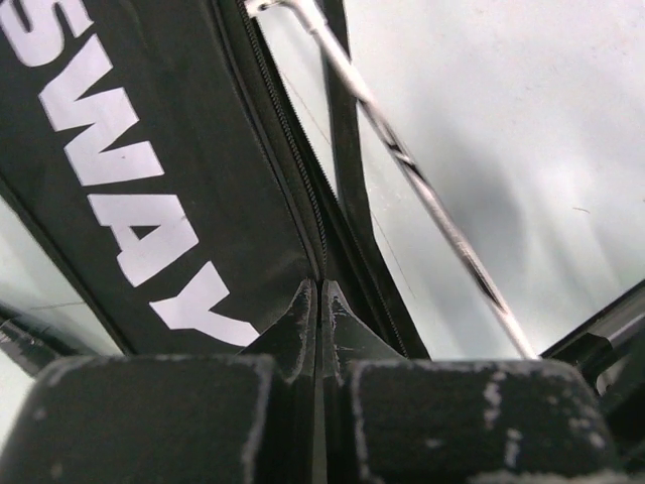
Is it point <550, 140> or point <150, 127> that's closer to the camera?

point <150, 127>

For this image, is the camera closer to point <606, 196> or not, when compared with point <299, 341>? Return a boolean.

false

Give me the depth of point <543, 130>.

about 28.6 cm

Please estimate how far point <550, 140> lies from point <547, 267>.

about 9.4 cm

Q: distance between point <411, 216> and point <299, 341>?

about 19.1 cm

